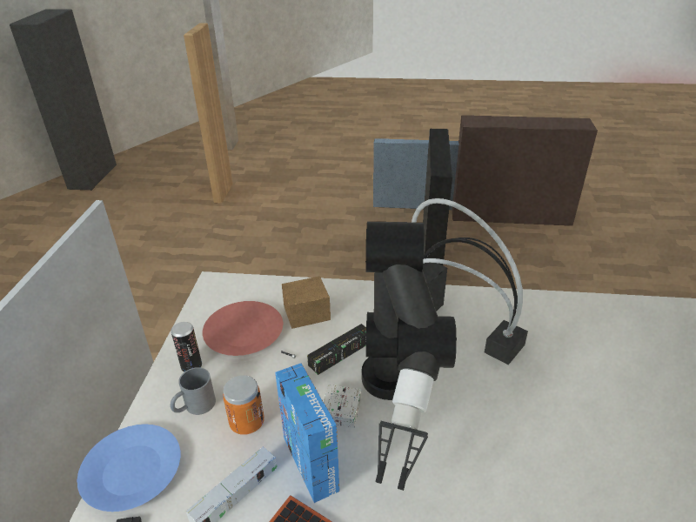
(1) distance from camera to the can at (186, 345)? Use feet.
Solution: roughly 4.4 feet
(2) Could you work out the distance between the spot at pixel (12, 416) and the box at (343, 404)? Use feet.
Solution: roughly 2.5 feet
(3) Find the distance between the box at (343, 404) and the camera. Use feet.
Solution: roughly 4.2 feet
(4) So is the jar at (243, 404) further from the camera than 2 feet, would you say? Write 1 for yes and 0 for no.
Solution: 1
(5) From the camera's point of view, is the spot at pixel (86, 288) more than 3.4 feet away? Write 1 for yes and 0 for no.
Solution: 1
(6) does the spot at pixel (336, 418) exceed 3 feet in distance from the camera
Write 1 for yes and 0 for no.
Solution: 1
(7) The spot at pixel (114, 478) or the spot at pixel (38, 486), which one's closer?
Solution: the spot at pixel (114, 478)
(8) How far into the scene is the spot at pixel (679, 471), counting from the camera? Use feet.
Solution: roughly 3.8 feet
